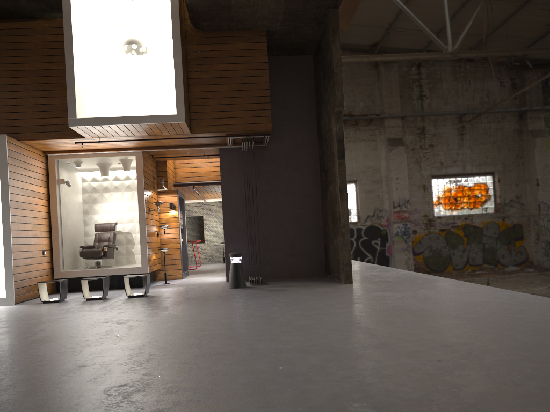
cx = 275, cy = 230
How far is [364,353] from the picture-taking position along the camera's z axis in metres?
3.73

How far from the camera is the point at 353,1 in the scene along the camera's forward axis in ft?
44.3

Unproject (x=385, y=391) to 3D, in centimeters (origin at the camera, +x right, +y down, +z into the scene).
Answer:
(66, 96, 282)

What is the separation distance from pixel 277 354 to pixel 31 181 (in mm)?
7751

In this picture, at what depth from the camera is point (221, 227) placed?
2007 centimetres

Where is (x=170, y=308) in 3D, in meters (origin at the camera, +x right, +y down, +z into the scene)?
(-1.51, 1.15, 6.90)

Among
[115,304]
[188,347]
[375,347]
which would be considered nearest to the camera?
[375,347]

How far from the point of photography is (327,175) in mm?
9985

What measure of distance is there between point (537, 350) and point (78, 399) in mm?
3236

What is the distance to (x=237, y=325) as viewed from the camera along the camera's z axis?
17.2 ft

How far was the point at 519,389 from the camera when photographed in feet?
8.93

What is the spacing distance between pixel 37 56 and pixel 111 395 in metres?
8.29

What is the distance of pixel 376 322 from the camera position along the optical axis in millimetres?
4949

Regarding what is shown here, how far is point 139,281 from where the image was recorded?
417 inches

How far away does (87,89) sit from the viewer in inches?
351

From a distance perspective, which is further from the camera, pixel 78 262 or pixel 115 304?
pixel 78 262

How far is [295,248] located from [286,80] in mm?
3832

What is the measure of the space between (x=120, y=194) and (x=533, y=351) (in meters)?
10.5

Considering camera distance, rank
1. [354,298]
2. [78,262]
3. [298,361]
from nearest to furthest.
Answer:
[298,361]
[354,298]
[78,262]

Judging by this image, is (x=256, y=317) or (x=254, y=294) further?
(x=254, y=294)

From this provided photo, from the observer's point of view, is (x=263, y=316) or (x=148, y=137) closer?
(x=263, y=316)

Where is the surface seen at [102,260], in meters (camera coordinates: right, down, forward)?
(-4.36, 0.78, 12.00)

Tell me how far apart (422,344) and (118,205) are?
32.0ft
